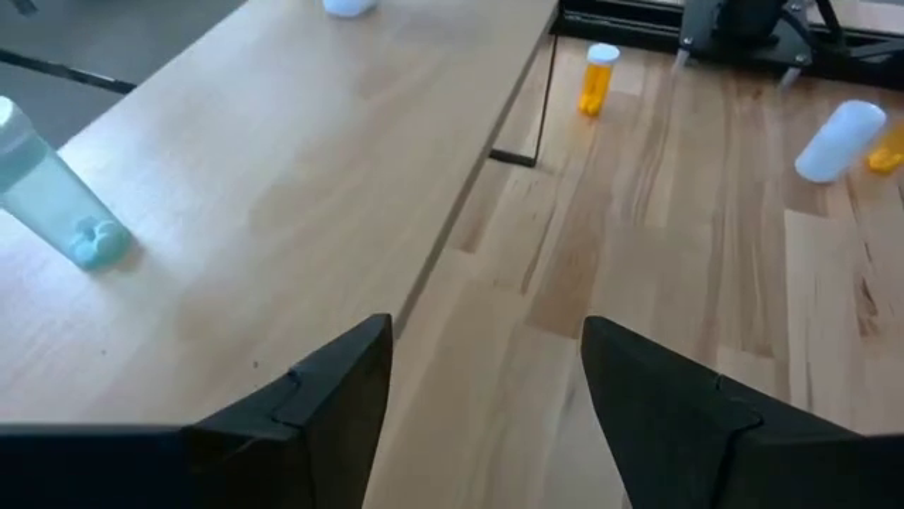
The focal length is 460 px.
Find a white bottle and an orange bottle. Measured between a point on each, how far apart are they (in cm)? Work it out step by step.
White bottle: pixel (845, 135), depth ≈ 35.0 cm
Orange bottle: pixel (603, 51), depth ≈ 40.5 cm
Offset across the image ≈ 19.1 cm
Depth offset = 40.5 − 35.0 = 5.5 cm
Total distance = √(offset across the image² + depth offset²) = √(19.1² + 5.5²) = 19.9 cm
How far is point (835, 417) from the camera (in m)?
0.275
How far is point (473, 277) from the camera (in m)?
0.344
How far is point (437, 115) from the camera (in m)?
0.224
